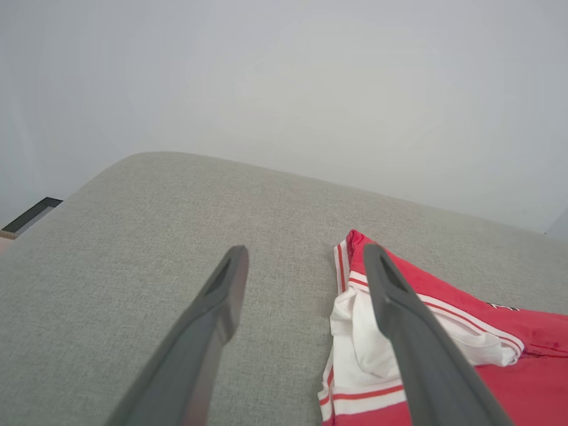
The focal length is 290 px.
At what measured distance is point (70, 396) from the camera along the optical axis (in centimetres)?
19.6

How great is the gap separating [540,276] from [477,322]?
0.488 feet

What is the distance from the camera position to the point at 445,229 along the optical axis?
35.8cm

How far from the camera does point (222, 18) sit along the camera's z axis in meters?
0.523

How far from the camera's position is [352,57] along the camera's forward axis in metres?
0.534

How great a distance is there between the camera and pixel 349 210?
1.202 feet

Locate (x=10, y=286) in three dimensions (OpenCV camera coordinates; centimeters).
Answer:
(-23.1, 6.2, 25.5)

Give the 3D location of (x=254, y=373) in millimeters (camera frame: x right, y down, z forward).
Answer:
(-22, 117, 215)

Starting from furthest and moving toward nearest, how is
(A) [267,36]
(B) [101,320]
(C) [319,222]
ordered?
1. (A) [267,36]
2. (C) [319,222]
3. (B) [101,320]

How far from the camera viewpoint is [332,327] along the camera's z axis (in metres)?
0.227

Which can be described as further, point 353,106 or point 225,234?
point 353,106

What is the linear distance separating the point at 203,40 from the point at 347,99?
0.298 metres

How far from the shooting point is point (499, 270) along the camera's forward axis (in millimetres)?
310

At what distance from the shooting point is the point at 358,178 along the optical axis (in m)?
0.688

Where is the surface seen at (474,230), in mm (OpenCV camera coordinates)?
(254, 24, 364)

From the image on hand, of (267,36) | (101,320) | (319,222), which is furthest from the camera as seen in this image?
(267,36)

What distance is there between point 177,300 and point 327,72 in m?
0.496

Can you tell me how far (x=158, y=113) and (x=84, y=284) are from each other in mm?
495

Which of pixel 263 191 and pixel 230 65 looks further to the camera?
pixel 230 65

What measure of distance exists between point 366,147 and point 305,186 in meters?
0.304

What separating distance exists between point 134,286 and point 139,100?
1.709 ft

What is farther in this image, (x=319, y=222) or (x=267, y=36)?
(x=267, y=36)

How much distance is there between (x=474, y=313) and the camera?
0.837ft
